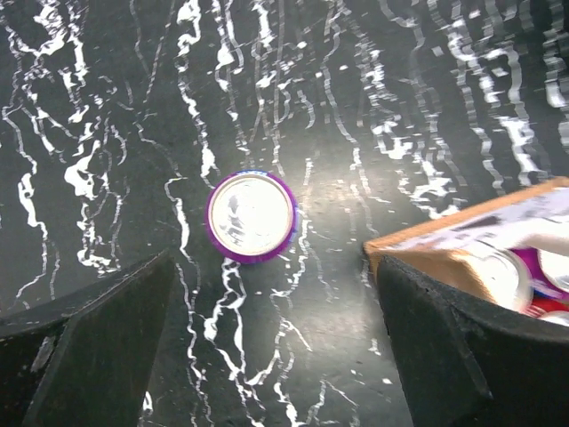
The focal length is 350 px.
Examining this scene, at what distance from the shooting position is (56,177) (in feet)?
1.10

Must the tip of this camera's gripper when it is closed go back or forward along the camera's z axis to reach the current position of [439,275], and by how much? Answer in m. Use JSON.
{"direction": "forward", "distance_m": 0.060}

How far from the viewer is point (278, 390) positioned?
33.0 centimetres

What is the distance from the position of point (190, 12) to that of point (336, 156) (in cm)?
21.0

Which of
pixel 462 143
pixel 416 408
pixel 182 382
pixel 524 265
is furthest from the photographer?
pixel 462 143

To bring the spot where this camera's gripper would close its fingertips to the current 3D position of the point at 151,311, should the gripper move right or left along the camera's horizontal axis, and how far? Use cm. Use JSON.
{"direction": "left", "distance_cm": 4.3}

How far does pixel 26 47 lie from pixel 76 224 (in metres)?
0.19

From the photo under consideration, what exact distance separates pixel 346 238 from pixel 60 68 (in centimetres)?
33.2

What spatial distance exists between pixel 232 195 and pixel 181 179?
0.433 ft

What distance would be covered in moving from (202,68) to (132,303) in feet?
0.99

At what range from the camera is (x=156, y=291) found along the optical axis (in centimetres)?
12.8

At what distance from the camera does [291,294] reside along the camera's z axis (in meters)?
0.34

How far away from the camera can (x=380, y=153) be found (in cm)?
35.1

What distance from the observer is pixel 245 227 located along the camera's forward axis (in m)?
0.23

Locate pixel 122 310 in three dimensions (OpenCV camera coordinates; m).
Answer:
(-0.046, 0.028, 0.102)

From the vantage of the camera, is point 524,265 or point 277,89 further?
point 277,89

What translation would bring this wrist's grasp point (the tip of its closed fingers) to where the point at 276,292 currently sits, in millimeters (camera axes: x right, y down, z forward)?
(1, 55, 188)

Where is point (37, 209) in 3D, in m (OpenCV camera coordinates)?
(-0.232, -0.006, 0.334)

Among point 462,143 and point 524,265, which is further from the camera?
point 462,143

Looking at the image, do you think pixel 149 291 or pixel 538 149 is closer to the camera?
pixel 149 291

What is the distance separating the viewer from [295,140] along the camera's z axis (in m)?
0.35

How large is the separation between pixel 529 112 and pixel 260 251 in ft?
1.09

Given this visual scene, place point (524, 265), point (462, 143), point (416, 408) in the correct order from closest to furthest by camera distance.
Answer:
point (416, 408) < point (524, 265) < point (462, 143)

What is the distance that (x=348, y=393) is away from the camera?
1.091 ft

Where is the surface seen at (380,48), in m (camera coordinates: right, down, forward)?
(0.107, -0.174, 0.360)

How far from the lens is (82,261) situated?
33.2cm

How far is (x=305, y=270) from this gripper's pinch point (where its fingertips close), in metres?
0.20
